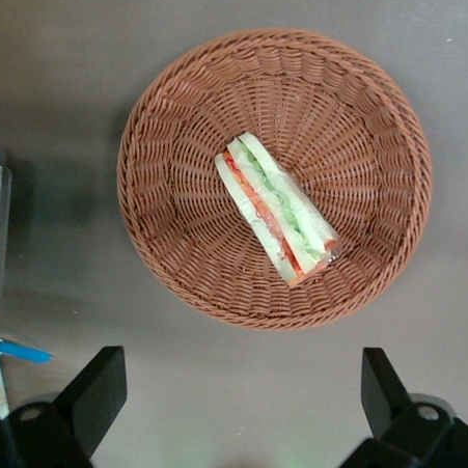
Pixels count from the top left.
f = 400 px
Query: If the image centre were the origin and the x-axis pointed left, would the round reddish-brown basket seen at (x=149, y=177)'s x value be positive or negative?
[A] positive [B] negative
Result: A
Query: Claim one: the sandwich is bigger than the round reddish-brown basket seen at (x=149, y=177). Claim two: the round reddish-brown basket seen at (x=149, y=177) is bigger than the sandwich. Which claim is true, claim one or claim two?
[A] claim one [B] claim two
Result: B
